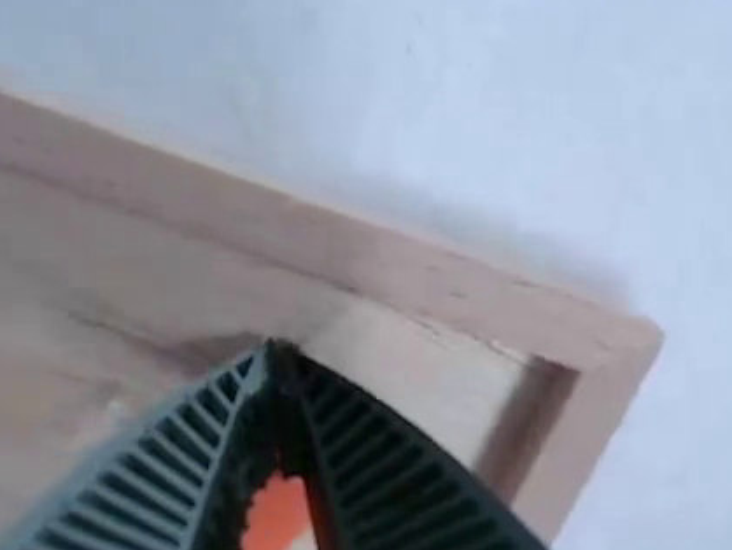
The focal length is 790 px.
Operator: How far is pixel x=72, y=412 from where the picture was taken? Roughly is fine. Don't use digits.
Robot: Twelve centimetres
Operator: What's the z-distance of pixel x=563, y=538 from the camera? Roughly is fine. Don't use digits.
Robot: Fourteen centimetres
Operator: Estimate how far from the lens pixel x=389, y=361 is. Roughly is fine. Don't use digits.
Robot: Twelve centimetres
